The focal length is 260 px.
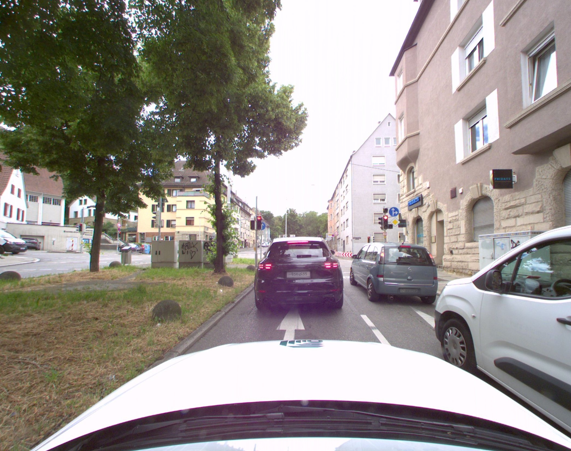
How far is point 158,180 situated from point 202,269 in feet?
12.8

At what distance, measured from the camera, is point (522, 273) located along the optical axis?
237cm

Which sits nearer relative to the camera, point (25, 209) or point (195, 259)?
point (195, 259)

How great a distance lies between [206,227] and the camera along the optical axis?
5034cm

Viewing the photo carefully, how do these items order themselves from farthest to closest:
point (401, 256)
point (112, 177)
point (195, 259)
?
point (195, 259) > point (112, 177) > point (401, 256)

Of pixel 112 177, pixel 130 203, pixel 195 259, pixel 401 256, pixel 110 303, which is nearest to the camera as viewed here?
pixel 110 303

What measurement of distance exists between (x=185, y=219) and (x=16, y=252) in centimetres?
2610

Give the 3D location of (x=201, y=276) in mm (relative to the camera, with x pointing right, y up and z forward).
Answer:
(-2892, -1764, 9167)

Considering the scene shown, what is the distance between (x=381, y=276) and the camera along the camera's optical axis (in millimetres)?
6327

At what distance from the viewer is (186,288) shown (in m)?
6.88

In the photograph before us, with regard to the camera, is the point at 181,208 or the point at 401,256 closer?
the point at 401,256

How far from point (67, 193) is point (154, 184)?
2700mm

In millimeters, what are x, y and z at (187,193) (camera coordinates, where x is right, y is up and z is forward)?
(-18751, 5904, 52326)

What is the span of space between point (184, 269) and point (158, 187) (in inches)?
132

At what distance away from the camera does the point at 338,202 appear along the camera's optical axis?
167 ft

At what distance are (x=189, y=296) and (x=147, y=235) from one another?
169ft

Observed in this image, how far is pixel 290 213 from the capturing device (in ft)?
207

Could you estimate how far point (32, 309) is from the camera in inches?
166

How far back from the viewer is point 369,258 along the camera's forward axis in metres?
7.39

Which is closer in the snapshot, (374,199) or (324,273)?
(324,273)

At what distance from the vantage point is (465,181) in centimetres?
1079

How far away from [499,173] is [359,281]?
5713 mm

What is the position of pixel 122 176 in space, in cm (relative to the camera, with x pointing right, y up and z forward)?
(-573, 169, 974)
